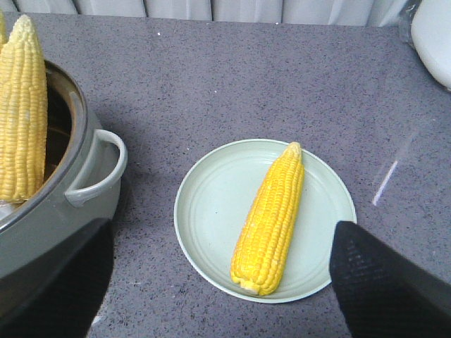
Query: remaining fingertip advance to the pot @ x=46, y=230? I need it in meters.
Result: Estimated 0.144 meters.
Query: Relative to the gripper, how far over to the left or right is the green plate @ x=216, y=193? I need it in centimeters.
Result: That's 1.2 centimeters left.
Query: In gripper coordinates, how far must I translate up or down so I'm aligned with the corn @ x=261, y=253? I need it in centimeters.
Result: Shift 13.2 centimeters down.
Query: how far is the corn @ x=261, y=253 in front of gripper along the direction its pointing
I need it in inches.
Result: It's 6.8 inches.
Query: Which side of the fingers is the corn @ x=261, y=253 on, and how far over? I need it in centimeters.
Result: That's 3.2 centimeters right.
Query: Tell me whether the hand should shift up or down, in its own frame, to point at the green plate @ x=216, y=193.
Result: Move the gripper down.
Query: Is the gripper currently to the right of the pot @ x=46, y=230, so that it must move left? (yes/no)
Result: yes
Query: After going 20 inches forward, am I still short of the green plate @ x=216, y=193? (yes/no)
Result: no
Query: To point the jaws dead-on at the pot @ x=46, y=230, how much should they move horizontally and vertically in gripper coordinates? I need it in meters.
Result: You'd move 0.146 meters left and 0.087 meters down.
